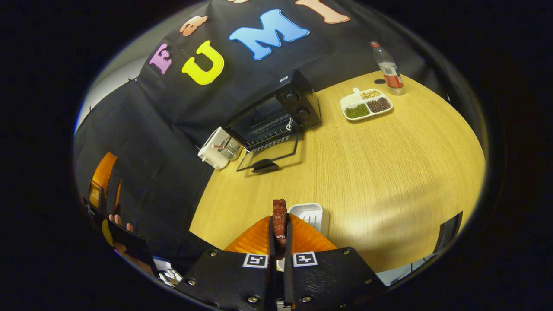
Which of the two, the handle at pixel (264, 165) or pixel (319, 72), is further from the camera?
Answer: Pixel (319, 72).
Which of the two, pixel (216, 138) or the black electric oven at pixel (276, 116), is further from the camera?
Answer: Pixel (216, 138).
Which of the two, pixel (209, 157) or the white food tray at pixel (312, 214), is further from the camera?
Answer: Pixel (209, 157).
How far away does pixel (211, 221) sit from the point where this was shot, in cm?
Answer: Approximately 45.3 cm.
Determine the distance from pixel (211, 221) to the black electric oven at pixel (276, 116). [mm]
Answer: Approximately 551 mm.
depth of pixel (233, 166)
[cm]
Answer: Approximately 63.2 cm.
